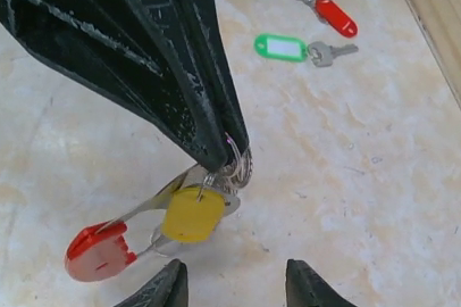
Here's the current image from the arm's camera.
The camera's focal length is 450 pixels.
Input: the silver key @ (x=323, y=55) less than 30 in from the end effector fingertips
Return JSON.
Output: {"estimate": true}
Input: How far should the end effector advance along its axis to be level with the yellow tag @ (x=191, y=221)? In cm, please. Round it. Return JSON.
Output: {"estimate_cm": 3}
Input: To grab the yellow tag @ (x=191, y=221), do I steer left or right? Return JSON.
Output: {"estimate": "left"}
